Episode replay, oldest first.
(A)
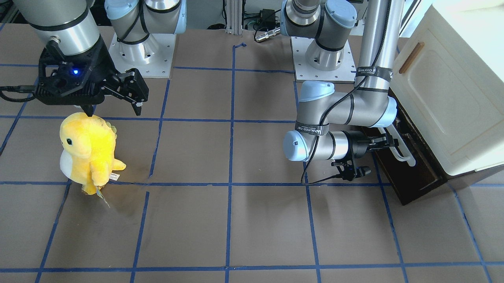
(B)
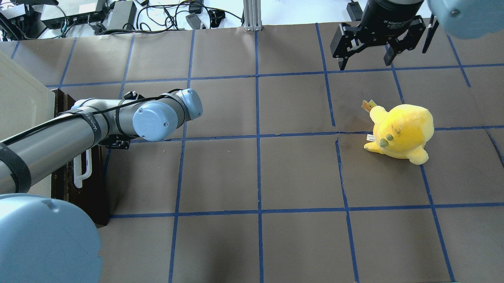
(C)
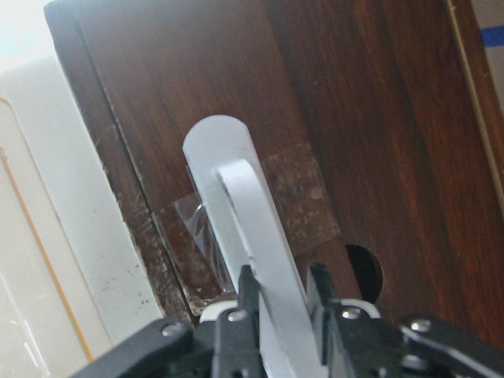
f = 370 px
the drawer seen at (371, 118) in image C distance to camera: 19 centimetres
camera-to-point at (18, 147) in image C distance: 17 centimetres
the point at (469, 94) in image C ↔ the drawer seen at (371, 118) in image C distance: 6 centimetres
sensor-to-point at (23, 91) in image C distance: 17 centimetres
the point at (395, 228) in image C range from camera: 20 centimetres
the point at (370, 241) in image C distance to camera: 20 centimetres
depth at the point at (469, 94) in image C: 20 centimetres
